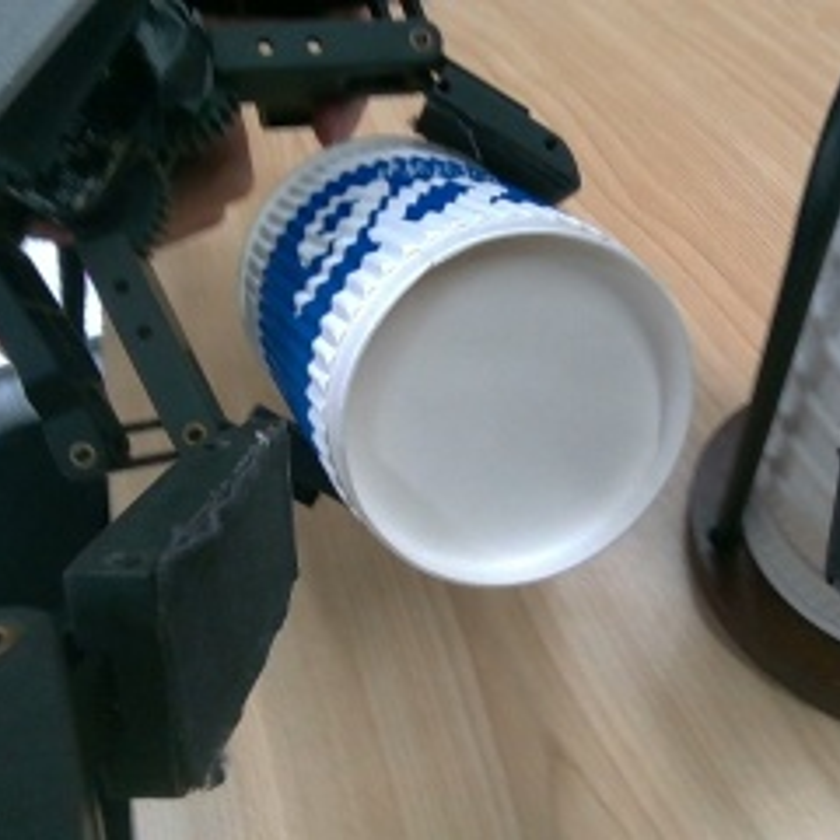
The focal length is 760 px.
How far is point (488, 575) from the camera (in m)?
0.14
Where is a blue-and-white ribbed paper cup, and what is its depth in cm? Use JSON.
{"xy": [467, 334], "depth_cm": 12.7}
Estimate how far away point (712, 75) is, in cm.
38.5
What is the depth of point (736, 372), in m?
0.26
